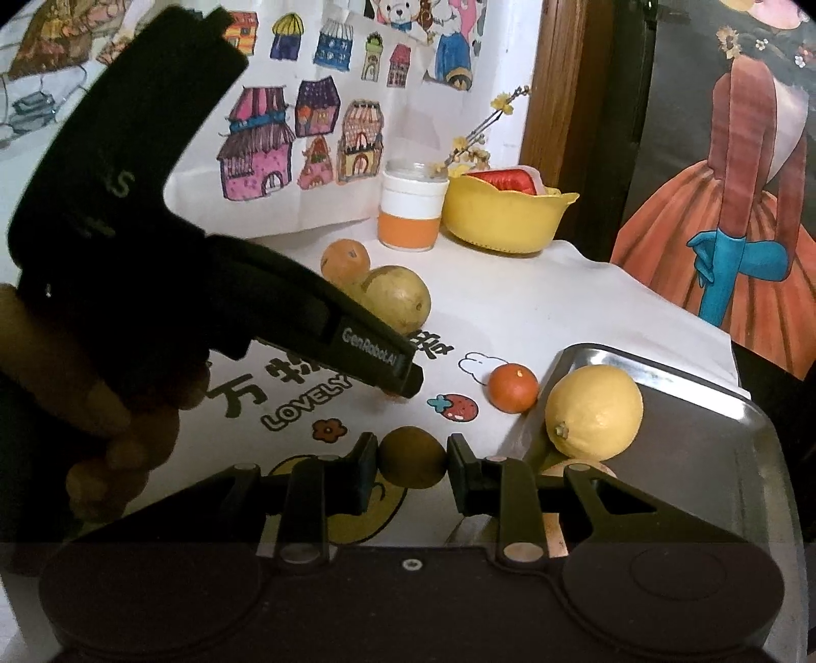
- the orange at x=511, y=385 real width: 3.2 cm
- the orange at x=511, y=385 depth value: 22.7 cm
